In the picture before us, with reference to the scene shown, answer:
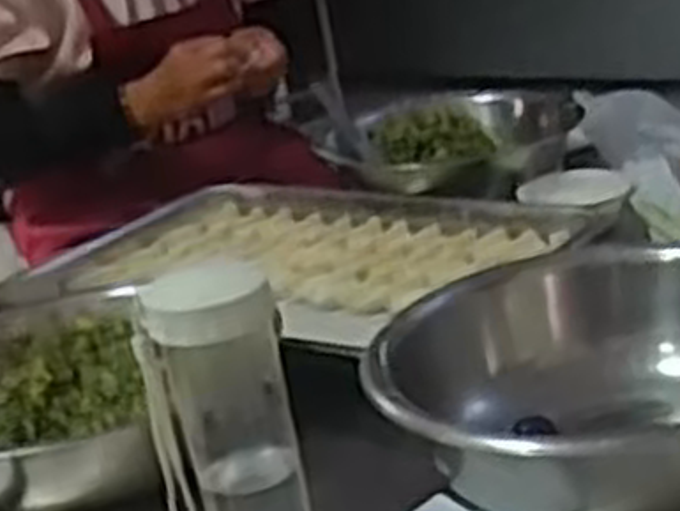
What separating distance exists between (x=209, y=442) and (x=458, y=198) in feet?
2.175

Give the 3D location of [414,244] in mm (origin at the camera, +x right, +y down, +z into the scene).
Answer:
(75, -11, 1389)

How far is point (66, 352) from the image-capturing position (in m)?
1.141

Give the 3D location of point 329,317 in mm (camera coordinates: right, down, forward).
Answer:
(-8, 56, 1253)

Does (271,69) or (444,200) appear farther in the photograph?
(271,69)

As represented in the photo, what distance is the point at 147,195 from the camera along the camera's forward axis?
1893mm

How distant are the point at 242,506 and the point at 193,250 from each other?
597 millimetres

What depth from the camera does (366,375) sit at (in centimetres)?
89.2

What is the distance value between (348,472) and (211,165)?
0.804 metres

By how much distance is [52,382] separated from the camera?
3.703 ft

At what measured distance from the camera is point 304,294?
1.303 metres

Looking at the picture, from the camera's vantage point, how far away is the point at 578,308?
94.1cm

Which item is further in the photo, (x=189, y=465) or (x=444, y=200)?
(x=444, y=200)

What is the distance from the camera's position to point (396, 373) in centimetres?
90.9

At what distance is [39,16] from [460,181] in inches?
21.89

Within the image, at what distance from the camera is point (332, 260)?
54.52 inches

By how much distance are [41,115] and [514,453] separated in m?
1.113

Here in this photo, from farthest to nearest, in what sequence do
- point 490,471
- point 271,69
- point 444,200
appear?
1. point 271,69
2. point 444,200
3. point 490,471

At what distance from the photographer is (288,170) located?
182.1 centimetres

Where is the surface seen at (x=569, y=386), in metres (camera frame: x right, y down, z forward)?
(0.165, 0.094, 0.975)

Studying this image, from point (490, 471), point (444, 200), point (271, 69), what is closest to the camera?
point (490, 471)

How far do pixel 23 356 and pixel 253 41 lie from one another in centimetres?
67.3
